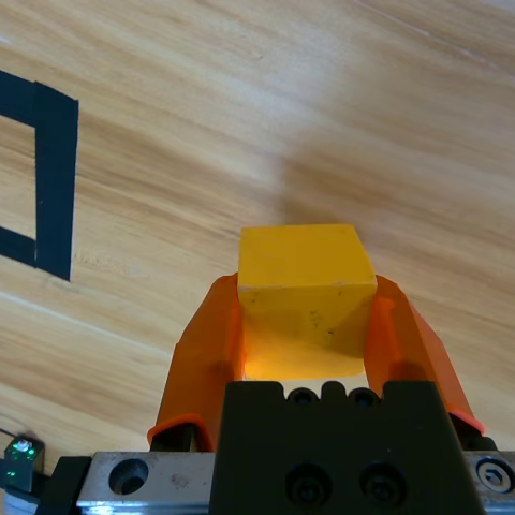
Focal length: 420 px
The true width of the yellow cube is 4.0 cm.
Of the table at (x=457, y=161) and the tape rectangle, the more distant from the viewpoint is the tape rectangle.
